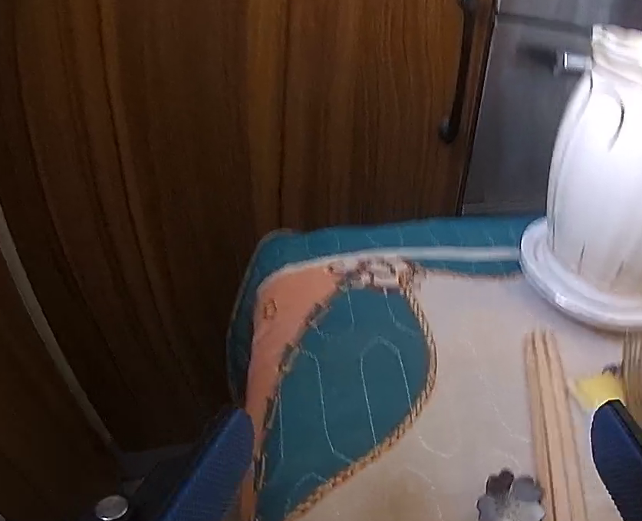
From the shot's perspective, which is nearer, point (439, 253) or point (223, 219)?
point (439, 253)

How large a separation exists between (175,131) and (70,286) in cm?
19.6

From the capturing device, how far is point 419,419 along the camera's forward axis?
0.619 ft

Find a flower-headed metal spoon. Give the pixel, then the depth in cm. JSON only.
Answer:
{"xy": [513, 508], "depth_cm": 14.9}

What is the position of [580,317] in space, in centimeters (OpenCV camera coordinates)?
(13.2, 2.9, 21.4)

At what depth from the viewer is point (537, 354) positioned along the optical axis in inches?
8.43

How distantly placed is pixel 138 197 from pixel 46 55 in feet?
0.51

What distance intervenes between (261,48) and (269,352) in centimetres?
25.0

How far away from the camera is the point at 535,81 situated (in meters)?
0.42

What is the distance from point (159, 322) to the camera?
0.49 metres

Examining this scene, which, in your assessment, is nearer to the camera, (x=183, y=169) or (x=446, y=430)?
(x=446, y=430)

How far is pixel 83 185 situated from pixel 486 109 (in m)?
0.38

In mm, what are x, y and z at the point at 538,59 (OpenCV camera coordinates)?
(205, -204, 401)

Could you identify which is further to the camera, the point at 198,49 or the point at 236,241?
the point at 236,241

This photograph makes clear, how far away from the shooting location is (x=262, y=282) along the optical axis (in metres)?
0.28

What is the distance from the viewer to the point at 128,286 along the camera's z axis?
456mm

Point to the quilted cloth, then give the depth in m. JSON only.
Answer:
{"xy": [347, 396], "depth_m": 0.197}

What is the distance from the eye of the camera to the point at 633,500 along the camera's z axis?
0.232 feet

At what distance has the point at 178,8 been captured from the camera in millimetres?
319
